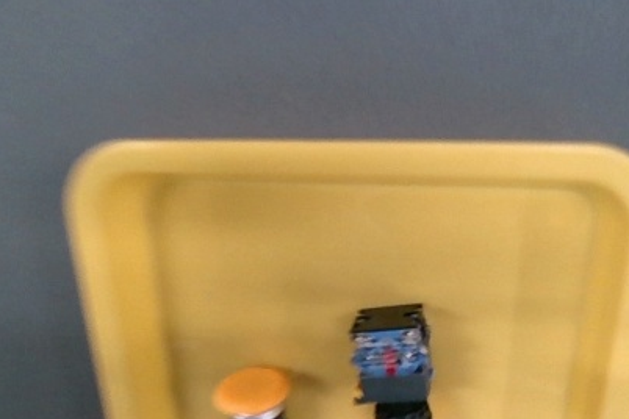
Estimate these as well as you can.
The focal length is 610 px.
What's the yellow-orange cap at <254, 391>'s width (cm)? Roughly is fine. I'd estimate 4cm.
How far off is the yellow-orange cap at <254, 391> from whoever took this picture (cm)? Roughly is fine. The depth is 32cm.
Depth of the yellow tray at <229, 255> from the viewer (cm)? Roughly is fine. About 31cm.
